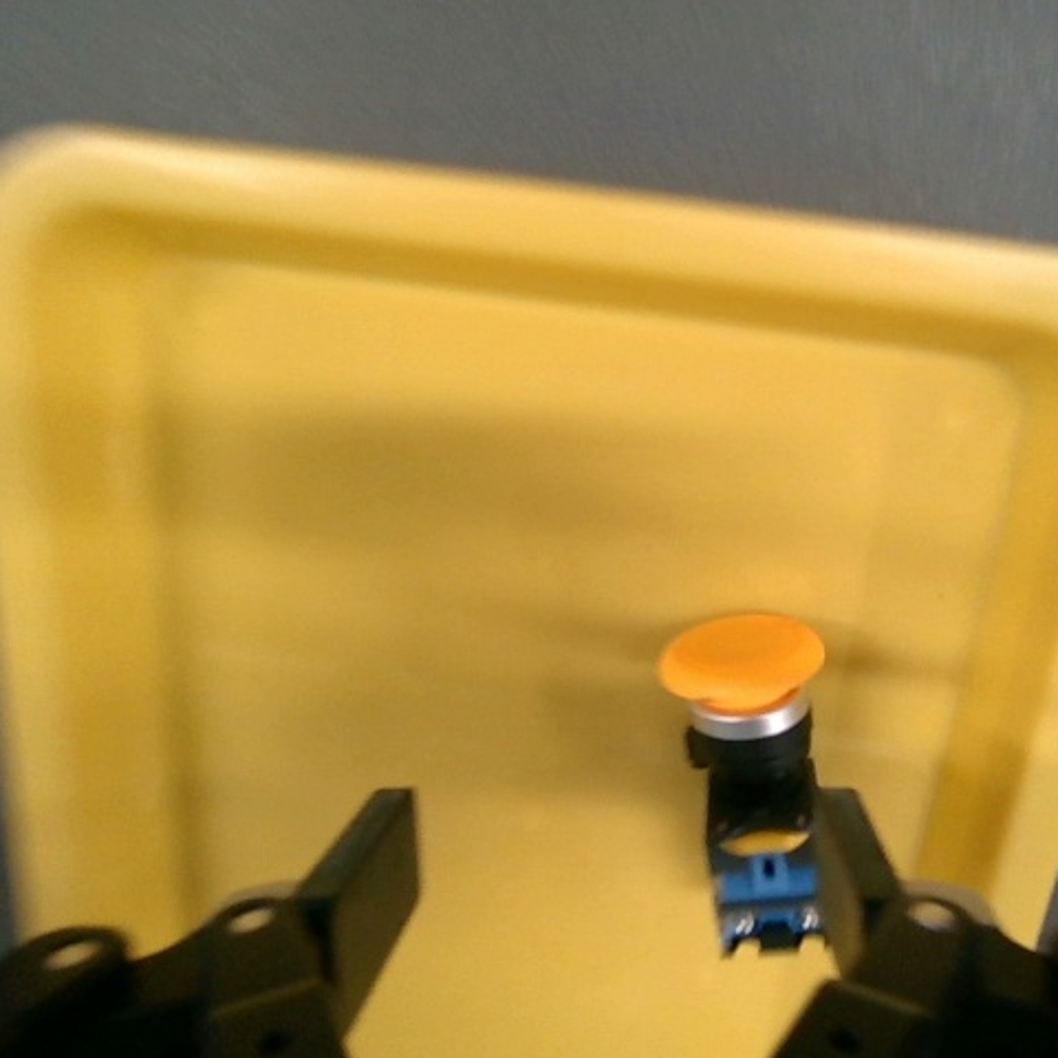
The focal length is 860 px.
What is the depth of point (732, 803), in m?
0.20
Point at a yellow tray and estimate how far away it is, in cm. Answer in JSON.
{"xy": [366, 463], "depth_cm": 22.0}
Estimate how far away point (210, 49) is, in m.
0.20
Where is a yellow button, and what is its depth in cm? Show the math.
Pixel: (743, 662)
Endpoints: (660, 663), (823, 663)
Size in the image = 823 - 660 = 163 px
Actual size: about 3.8 cm
Distance = focal length * actual size / size in the image = 860 * 3.8 / 163 = 20.0 cm
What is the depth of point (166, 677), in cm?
23.9
